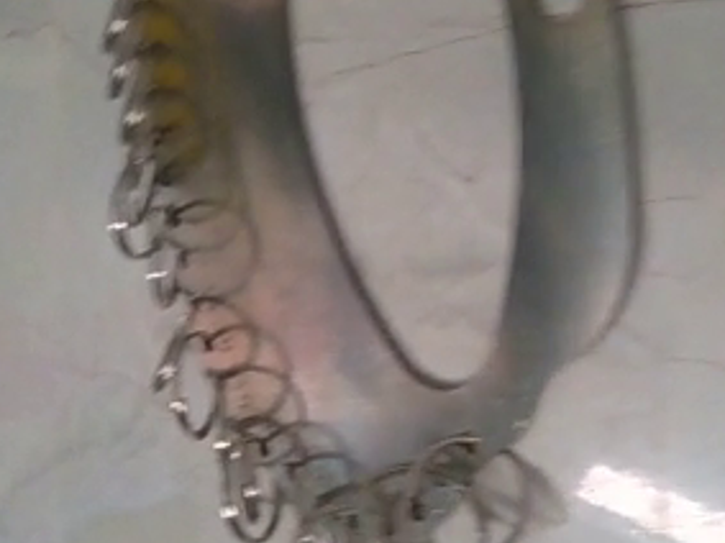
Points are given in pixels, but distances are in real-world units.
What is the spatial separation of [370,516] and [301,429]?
0.024 m

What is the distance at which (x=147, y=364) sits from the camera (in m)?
0.248

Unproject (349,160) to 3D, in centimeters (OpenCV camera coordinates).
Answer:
(-0.2, -2.0, 18.9)

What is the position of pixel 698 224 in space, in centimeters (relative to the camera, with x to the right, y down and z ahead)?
(4.7, -0.6, 14.1)

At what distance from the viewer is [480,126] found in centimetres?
16.7

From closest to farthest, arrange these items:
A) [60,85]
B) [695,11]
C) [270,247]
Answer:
[695,11]
[270,247]
[60,85]

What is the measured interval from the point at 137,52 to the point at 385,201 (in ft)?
0.277

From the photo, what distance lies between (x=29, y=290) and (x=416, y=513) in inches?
5.94

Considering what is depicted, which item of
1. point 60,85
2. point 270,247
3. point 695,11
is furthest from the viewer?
point 60,85

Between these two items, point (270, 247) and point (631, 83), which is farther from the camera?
point (270, 247)

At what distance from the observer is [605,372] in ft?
0.507

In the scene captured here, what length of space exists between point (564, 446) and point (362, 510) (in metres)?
0.053

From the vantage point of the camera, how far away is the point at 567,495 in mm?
162

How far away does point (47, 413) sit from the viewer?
0.289 meters

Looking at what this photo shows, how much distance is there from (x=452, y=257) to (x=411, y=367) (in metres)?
0.023

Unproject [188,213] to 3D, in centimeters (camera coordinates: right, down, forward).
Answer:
(-3.9, -1.3, 22.8)

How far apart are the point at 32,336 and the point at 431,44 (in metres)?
0.169

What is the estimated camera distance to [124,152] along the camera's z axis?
244 millimetres

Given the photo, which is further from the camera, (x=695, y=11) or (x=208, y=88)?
(x=208, y=88)

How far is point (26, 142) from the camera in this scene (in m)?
0.278

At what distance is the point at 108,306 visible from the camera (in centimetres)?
25.8

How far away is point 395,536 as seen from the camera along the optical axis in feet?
0.630
